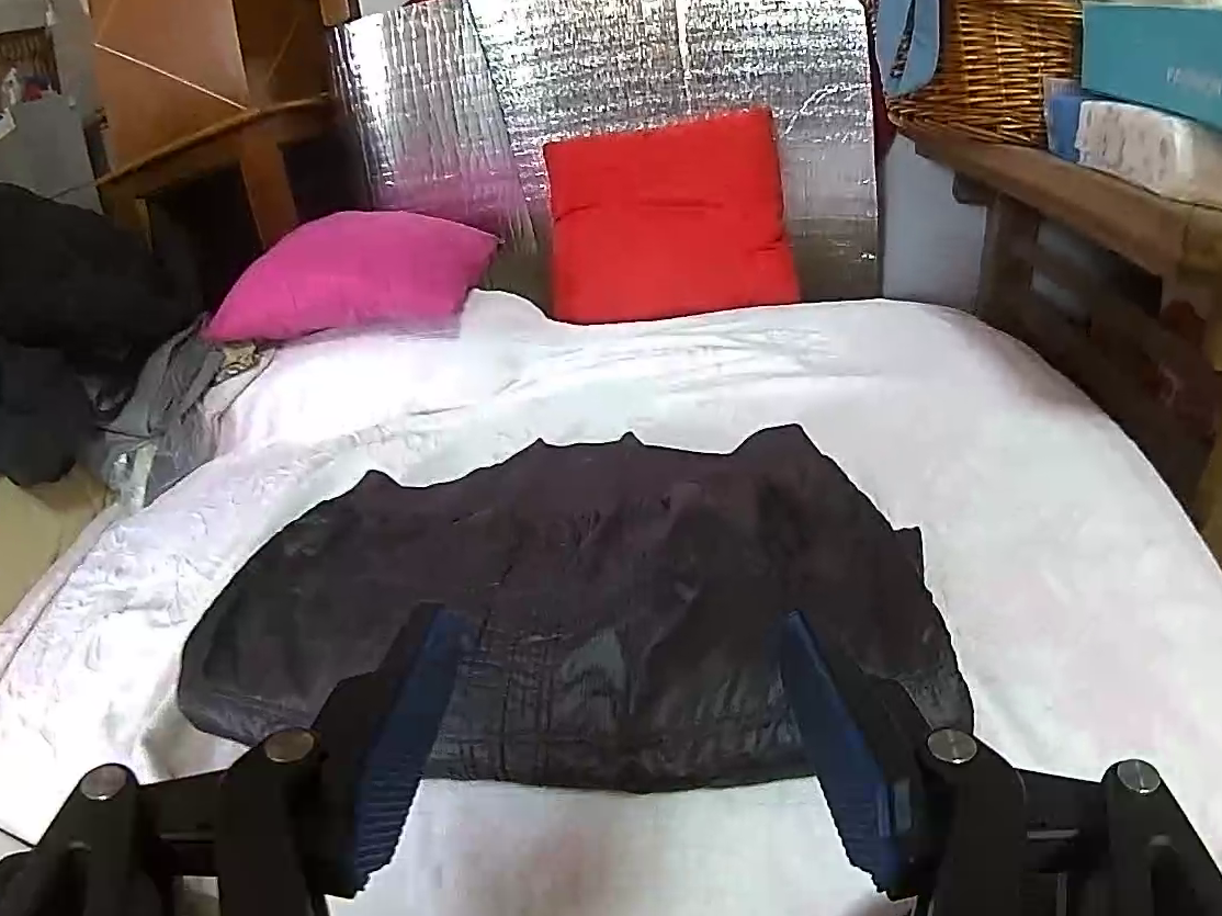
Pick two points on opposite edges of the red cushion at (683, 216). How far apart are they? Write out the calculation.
True size ≈ 38.4 cm
Edges: (553, 231), (781, 205)
Apparent size = √((781 - 553)² + (231 - 205)²) = 229 px
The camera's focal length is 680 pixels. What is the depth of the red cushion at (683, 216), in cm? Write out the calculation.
Distance from the camera = focal length × true size / apparent size = 680 × 38.4 / 229 = 114.0 cm
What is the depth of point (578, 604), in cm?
39.8
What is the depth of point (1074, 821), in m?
0.062
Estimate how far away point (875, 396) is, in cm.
69.0
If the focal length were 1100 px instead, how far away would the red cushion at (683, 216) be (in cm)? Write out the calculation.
Distance from the camera = focal length × true size / apparent size = 1100 × 38.4 / 229 = 184.5 cm
